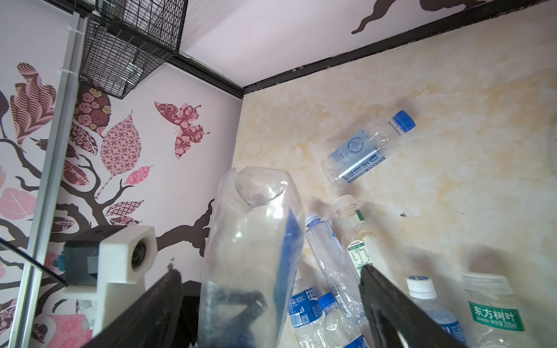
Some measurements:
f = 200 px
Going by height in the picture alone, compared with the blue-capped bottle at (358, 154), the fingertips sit lower.
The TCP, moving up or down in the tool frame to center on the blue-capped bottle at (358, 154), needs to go 4.7 cm down.
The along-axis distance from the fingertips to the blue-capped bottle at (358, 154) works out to 24.4 cm.
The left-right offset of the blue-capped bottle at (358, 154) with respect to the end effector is 15.5 cm to the right.
